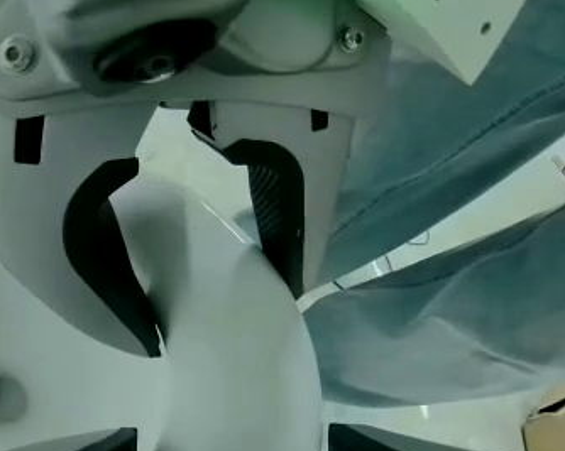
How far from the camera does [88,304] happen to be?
7.8 centimetres

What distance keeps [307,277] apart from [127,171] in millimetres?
92

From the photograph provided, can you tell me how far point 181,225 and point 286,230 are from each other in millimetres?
49

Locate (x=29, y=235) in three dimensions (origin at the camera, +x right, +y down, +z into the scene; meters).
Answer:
(-0.077, -0.002, 0.058)

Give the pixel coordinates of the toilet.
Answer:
(224, 370)

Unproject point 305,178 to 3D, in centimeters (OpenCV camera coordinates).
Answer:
(0.9, -1.9, 10.6)

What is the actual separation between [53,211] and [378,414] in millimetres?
688

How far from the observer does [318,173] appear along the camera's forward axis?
107 millimetres

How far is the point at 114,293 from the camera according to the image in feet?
0.279

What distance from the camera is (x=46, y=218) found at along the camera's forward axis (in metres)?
0.059

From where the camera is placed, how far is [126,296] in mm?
90

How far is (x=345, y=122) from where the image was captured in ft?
0.328

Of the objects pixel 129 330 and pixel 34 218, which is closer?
pixel 34 218

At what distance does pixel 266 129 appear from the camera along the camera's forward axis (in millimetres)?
84

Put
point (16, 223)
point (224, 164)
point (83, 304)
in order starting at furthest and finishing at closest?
point (224, 164)
point (83, 304)
point (16, 223)

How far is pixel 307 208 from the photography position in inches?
4.38

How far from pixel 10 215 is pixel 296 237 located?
0.107 metres

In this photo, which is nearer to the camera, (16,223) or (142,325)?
(16,223)
